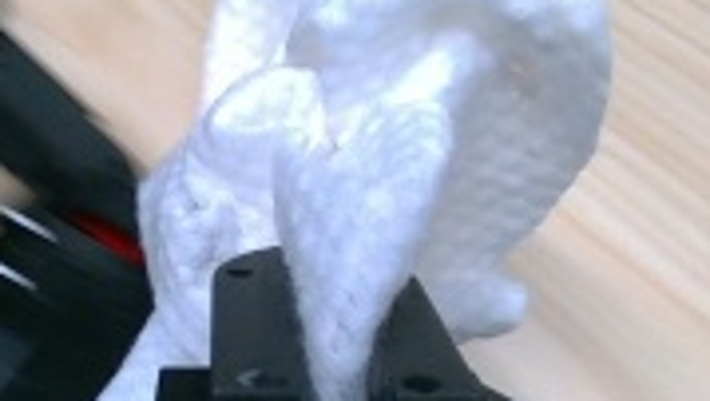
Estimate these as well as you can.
For this image, determine the depth of the spot at (473,291).
About 12.0cm from the camera.
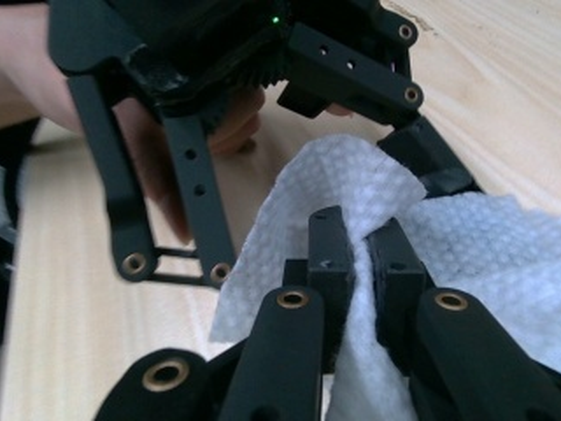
For this image, determine the depth of the spot at (234,165).
About 20.3cm from the camera.
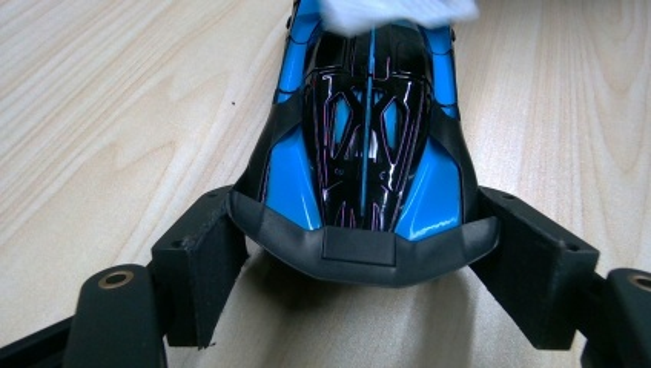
For this image, determine the depth of the spot at (114,100).
About 14.3cm from the camera.
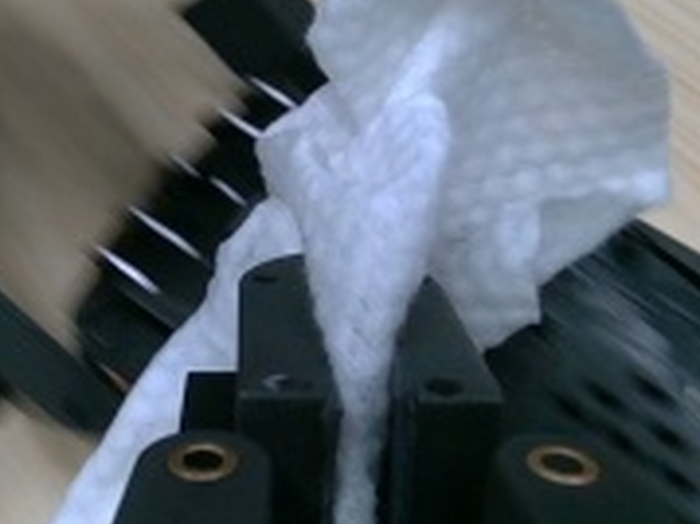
For this image, determine the depth of the spot at (568,260).
About 10.6cm from the camera.
